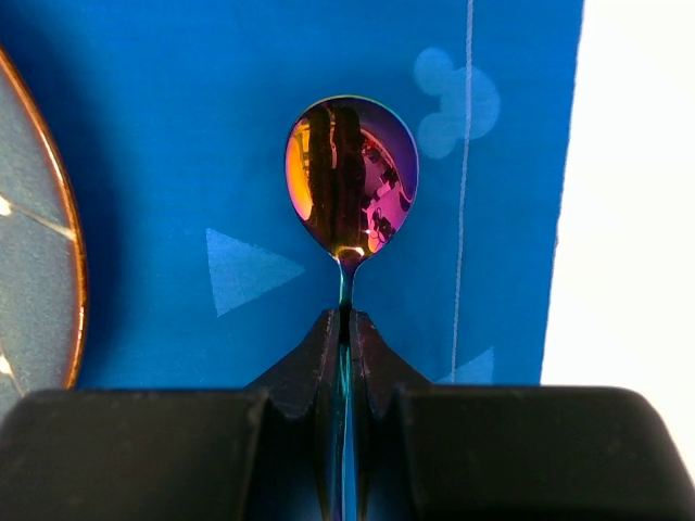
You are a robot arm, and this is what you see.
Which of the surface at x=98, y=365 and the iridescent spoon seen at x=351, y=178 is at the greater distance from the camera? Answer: That would be the surface at x=98, y=365.
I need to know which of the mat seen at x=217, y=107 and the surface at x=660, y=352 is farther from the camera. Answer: My answer is the surface at x=660, y=352.
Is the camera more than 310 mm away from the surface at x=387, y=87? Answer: No
